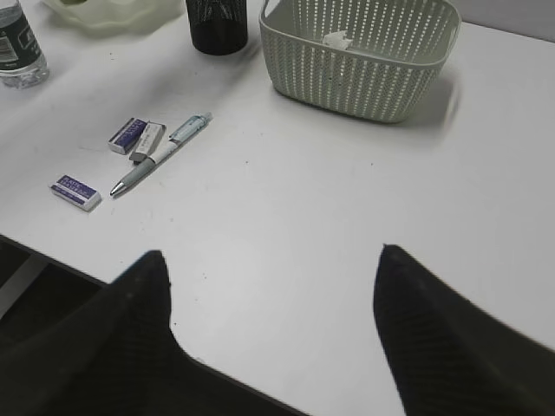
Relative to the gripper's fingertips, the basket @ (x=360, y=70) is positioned 9.2 centimeters to the right, 0.7 centimeters up and 33.9 centimeters forward.
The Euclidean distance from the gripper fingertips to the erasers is 34.3 centimeters.
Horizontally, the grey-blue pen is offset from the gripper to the left.
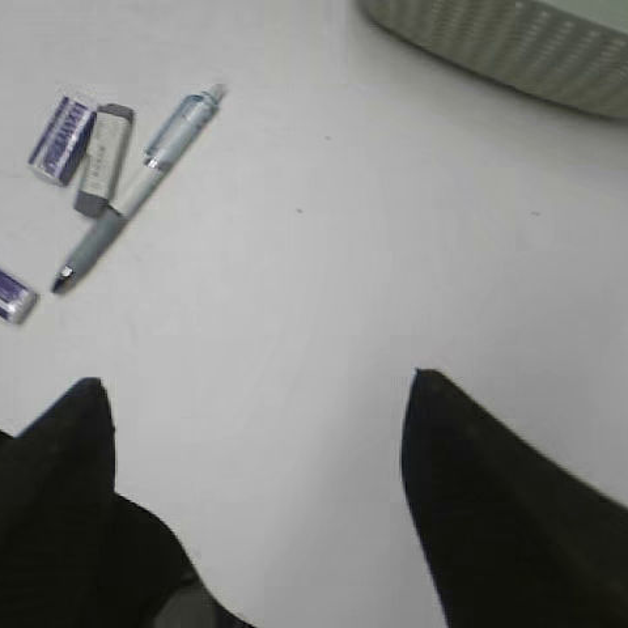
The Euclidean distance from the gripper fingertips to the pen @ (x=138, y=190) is 23.9 centimeters.
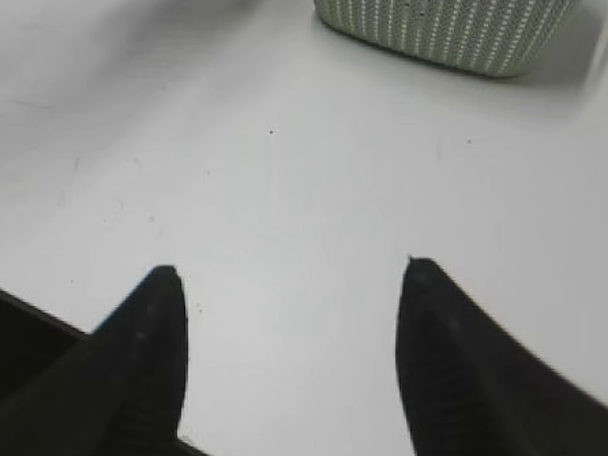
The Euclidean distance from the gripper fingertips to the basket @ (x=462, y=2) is 35.5 centimeters.
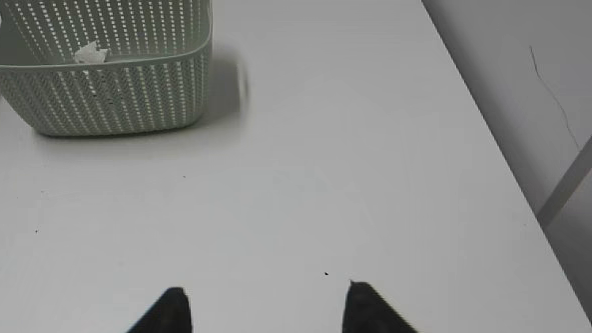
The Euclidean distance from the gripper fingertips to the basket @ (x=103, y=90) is 36.9 centimeters.
